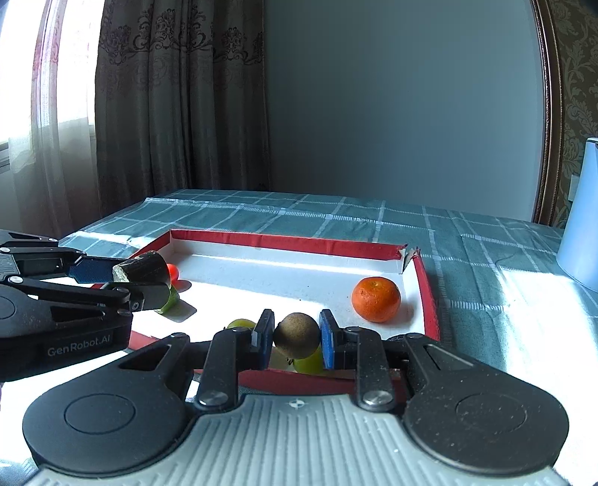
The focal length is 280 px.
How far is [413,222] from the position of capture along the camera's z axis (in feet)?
1.560

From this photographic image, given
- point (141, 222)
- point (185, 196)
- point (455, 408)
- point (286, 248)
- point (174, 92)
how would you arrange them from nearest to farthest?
point (455, 408), point (286, 248), point (141, 222), point (185, 196), point (174, 92)

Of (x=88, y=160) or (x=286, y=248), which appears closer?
(x=286, y=248)

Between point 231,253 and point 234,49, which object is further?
point 234,49

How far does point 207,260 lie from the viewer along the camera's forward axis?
350 mm

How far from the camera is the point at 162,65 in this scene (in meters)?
0.726

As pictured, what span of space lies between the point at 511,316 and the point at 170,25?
118.9cm

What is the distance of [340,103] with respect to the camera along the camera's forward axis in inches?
42.21

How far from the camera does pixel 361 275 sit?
1.021 feet

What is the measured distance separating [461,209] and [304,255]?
0.894 m

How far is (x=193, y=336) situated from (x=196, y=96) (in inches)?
39.79

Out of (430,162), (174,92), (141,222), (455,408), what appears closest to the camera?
(455,408)

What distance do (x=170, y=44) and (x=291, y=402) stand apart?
3.605 feet

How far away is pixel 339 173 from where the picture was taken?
1.205 meters

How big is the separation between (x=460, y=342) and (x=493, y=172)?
2.979 feet

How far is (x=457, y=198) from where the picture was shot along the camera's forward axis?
0.940 metres

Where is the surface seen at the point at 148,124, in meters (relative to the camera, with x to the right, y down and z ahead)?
(-0.529, -0.445, 0.822)

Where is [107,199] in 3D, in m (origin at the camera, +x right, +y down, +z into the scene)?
(-0.637, -0.167, 0.775)

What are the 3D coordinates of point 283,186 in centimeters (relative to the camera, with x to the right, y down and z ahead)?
(-6.5, -31.8, 139.6)

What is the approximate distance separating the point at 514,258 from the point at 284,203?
454 mm

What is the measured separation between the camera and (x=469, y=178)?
2.886 feet

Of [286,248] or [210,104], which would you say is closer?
[286,248]

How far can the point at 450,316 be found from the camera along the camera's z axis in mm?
239
